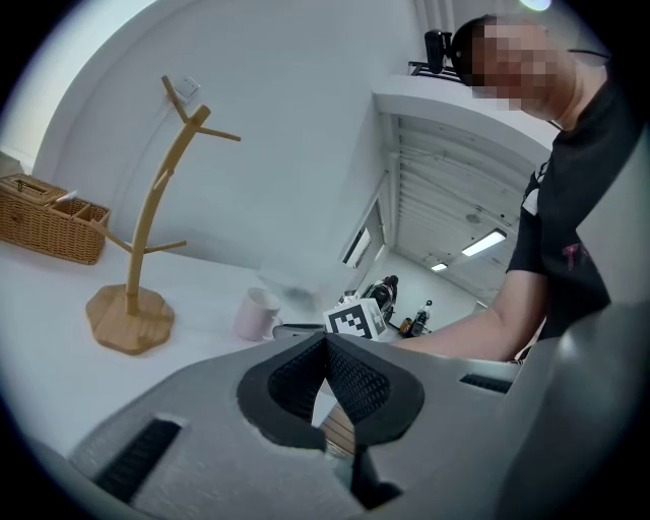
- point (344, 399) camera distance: 3 in
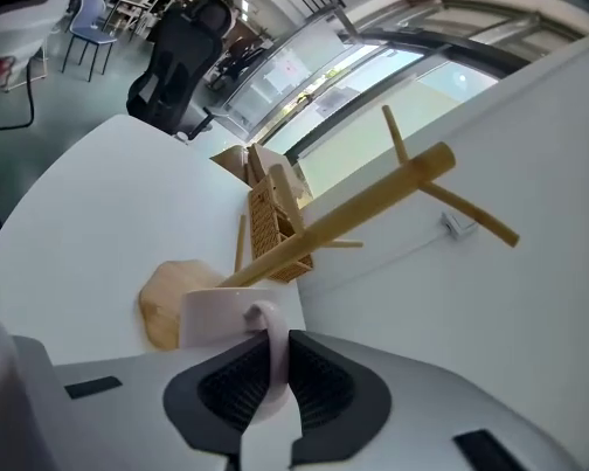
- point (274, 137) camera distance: 81 in
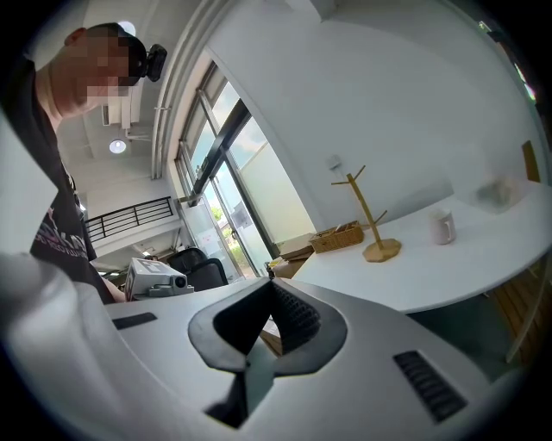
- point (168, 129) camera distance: 96 in
